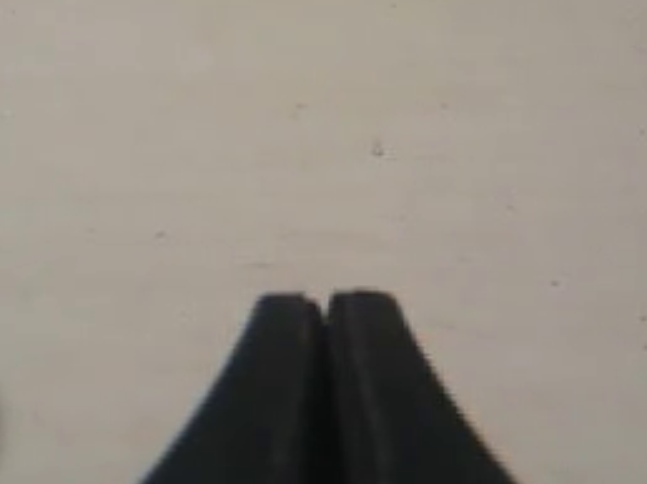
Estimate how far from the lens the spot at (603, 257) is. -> Roughly 0.374 m from the viewpoint.
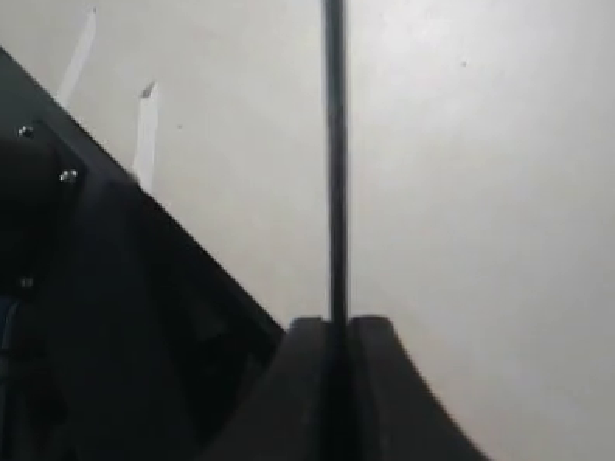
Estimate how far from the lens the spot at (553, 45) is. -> Roughly 0.258 m from the viewpoint.
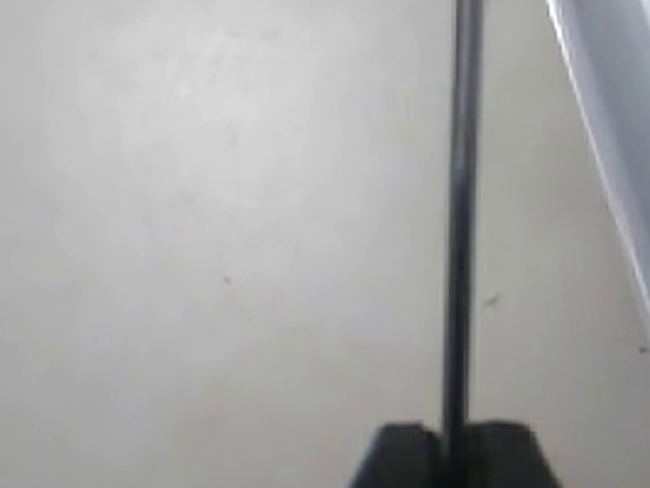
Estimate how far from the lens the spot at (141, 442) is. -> Roughly 0.327 m from the viewpoint.
